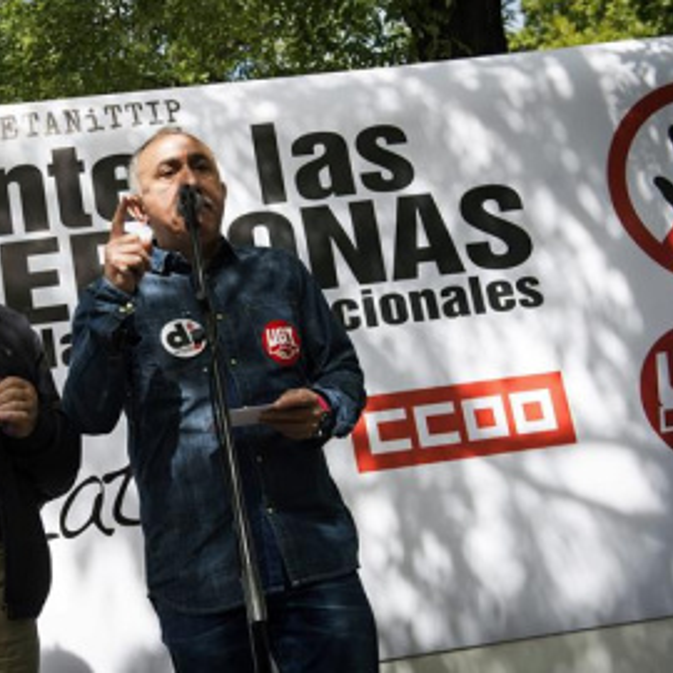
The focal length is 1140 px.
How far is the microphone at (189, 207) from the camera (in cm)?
232.7
